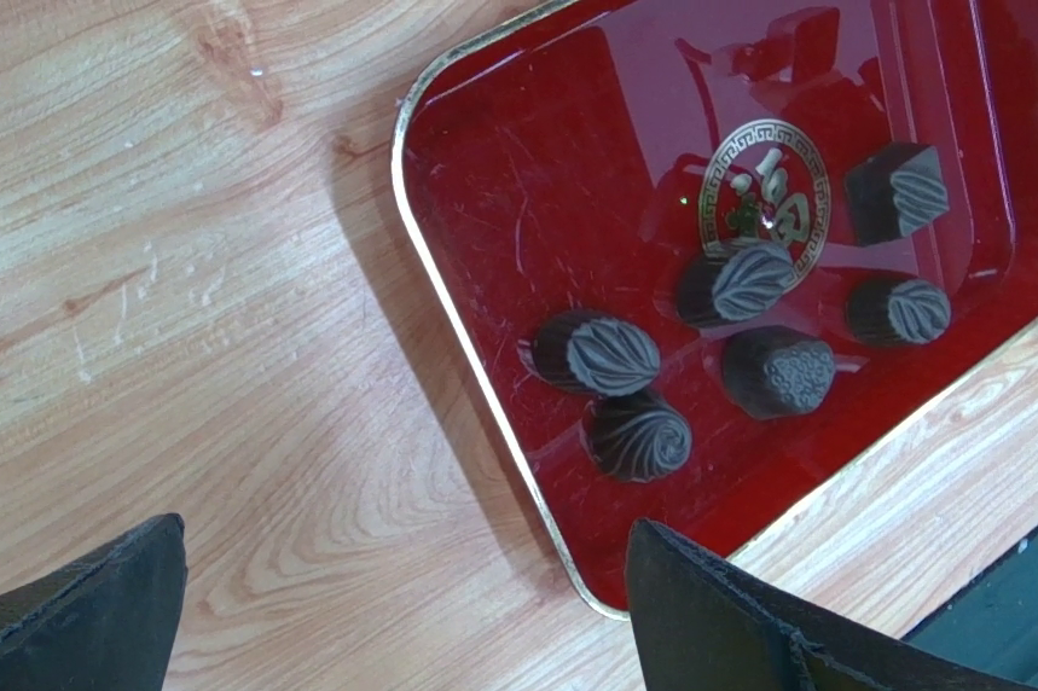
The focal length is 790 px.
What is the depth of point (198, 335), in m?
0.191
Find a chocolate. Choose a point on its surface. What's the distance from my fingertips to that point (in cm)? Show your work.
Where the fingertips would meet: pixel (404, 542), depth: about 14.9 cm
Chocolate: pixel (776, 360), depth: about 24.2 cm
Ahead = object depth - fingertip depth = 24.2 - 14.9 = 9.3 cm
Right of the fingertips: about 11.4 cm
Down from the fingertips: about -4.4 cm
Distance = sqrt(ahead^2 + right^2 + down^2) = sqrt(9.3^2 + 11.4^2 + (-4.4)^2) = 15.4 cm
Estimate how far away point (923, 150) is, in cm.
24.9
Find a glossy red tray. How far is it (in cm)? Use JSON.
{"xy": [567, 122], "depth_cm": 21.6}
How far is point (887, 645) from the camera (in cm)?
8.8
